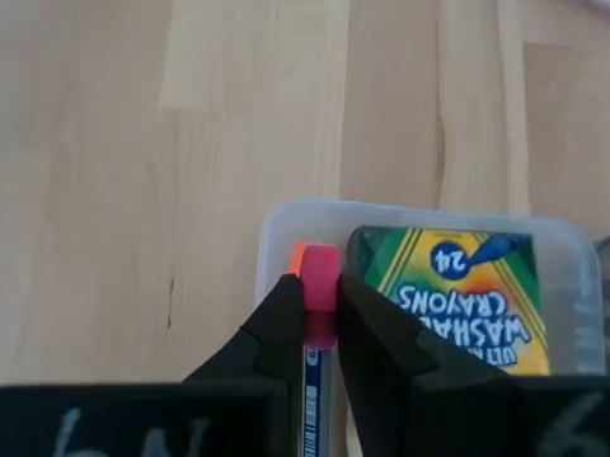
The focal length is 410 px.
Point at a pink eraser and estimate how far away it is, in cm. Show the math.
Location: (322, 255)
Edges: (320, 245), (320, 311)
Size in the image = 311 − 245 = 66 px
Actual size ≈ 1.6 cm
Depth = focal length × actual size / size in the image = 410 × 1.6 / 66 = 9.9 cm
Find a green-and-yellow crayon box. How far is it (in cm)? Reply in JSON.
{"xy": [456, 274], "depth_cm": 15.9}
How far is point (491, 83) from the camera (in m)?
0.216
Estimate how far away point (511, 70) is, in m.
0.218
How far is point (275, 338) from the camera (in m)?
0.069
